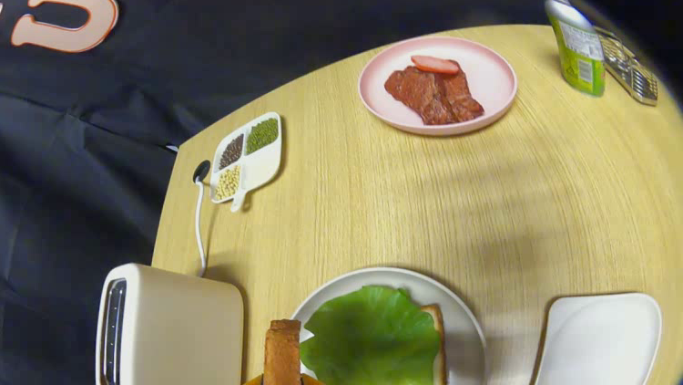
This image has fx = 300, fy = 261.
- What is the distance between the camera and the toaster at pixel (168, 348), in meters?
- It's 0.212 meters away.
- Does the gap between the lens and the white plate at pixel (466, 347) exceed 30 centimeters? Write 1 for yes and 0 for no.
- 0
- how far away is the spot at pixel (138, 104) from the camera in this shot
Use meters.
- Somewhere near 0.763 meters.
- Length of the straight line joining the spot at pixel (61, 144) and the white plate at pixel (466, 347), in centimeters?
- Somewhere around 110.0 centimeters.
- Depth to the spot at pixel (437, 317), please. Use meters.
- Maybe 0.216 meters.
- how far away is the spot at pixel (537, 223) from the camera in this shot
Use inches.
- About 9.2 inches from the camera.
